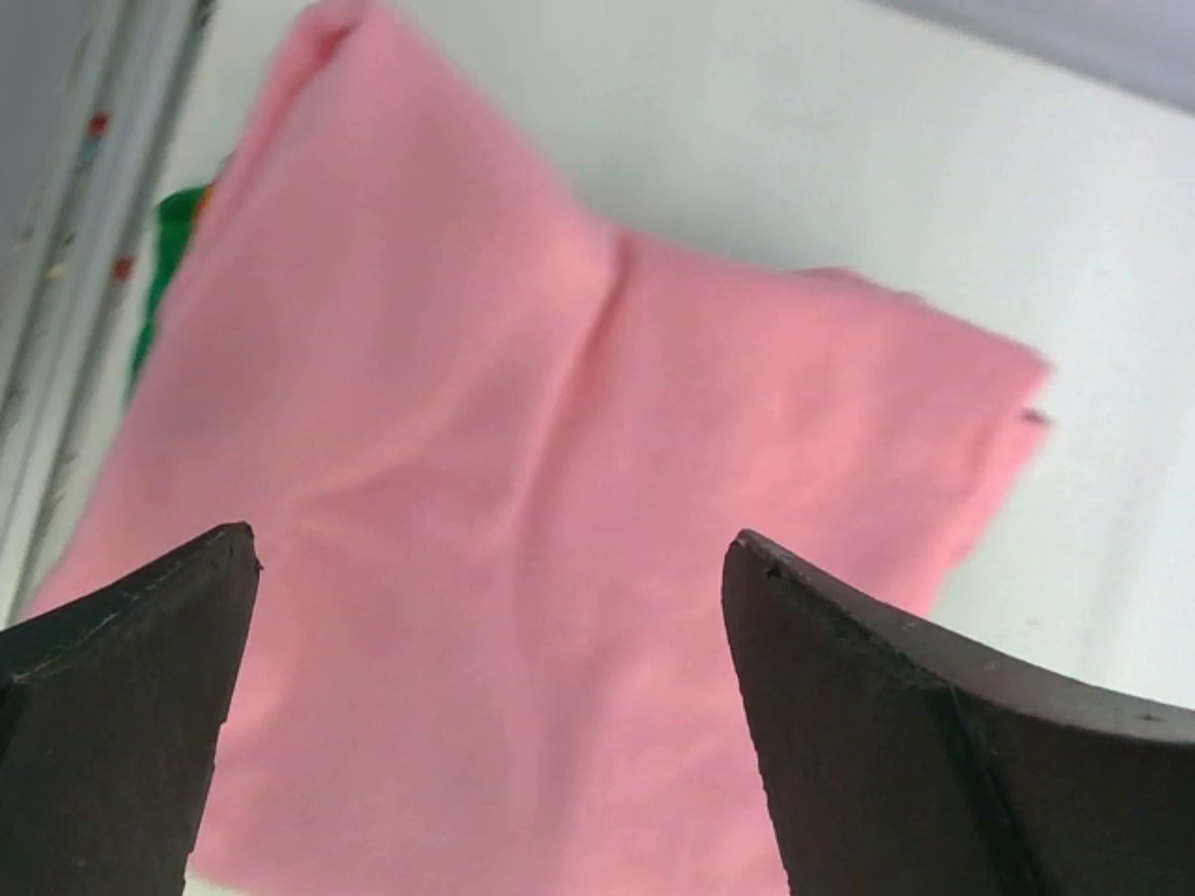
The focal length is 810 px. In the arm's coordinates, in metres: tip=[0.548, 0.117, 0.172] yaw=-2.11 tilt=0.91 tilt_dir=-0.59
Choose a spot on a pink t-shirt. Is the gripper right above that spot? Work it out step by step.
Pink t-shirt: at (551, 486)
Where the gripper would land: (464, 530)
Offset right in the image ≈ 0.026 m
Offset up in the image ≈ 0.012 m
Image right, in the arm's axes = (cos(yaw), sin(yaw)) = (cos(-2.11), sin(-2.11)) = (-0.513, -0.858)
Image up, in the arm's axes = (-sin(yaw), cos(yaw)) = (0.858, -0.513)
Move = offset right * image right + offset up * image up = 0.026 * (-0.513, -0.858) + 0.012 * (0.858, -0.513) = (-0.003, -0.028) m
New position = tip + move = (0.548, 0.117) + (-0.003, -0.028) = (0.545, 0.089) m
Distance to move = sqrt((-0.003)^2 + (-0.028)^2) = 0.028 m
Lined up (within 0.02 m)? 0.028 >= 0.02, so no
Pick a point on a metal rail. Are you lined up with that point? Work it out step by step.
Metal rail: at (30, 430)
Where the gripper would land: (464, 530)
Offset right in the image ≈ -0.157 m
Offset up in the image ≈ 0.032 m
Image right, in the arm's axes = (cos(yaw), sin(yaw)) = (cos(-2.11), sin(-2.11)) = (-0.513, -0.858)
Image up, in the arm's axes = (-sin(yaw), cos(yaw)) = (0.858, -0.513)
Move = offset right * image right + offset up * image up = -0.157 * (-0.513, -0.858) + 0.032 * (0.858, -0.513) = (0.108, 0.118) m
New position = tip + move = (0.548, 0.117) + (0.108, 0.118) = (0.656, 0.235) m
Distance to move = sqrt(0.108^2 + 0.118^2) = 0.160 m
Lined up (within 0.02 m)? 0.160 >= 0.02, so no
